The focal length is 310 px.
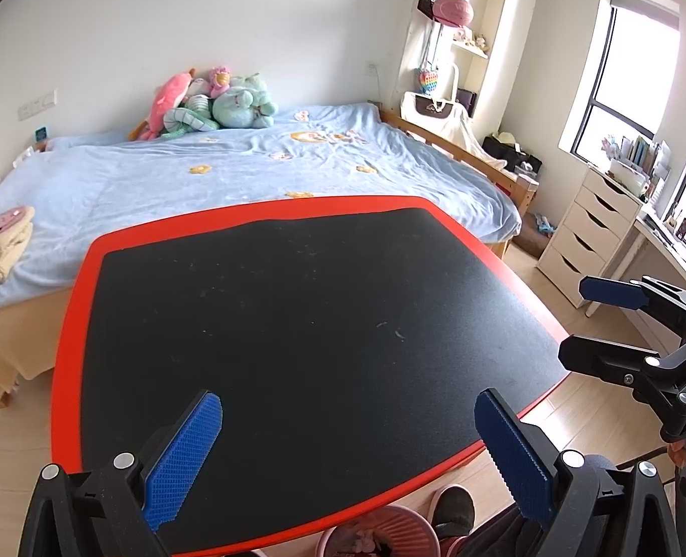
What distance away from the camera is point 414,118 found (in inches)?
60.63

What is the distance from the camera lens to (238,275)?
40.8 centimetres

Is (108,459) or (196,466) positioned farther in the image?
(108,459)

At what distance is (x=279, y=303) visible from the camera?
0.379m

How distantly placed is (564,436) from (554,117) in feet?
6.663

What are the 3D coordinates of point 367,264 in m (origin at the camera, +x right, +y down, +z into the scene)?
(0.037, -0.021, 0.467)

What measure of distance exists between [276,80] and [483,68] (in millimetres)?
1311

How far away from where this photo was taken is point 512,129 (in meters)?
1.898

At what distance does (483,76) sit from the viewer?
61.60 inches

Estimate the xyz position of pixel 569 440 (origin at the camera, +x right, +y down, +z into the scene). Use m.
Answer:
(0.769, 0.525, 0.728)

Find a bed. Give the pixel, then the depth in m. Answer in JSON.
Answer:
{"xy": [225, 175], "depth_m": 0.807}

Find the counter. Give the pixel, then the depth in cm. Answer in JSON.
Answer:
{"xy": [294, 331], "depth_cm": 35.0}

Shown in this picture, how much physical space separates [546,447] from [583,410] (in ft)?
4.026

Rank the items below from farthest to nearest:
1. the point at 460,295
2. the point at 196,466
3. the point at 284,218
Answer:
the point at 284,218, the point at 460,295, the point at 196,466

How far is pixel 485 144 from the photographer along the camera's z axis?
1.916m

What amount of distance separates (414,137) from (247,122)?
31.21 inches

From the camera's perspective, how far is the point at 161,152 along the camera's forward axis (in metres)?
0.949

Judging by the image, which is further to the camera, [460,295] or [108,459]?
[460,295]

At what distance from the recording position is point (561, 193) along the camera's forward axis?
174.1 cm
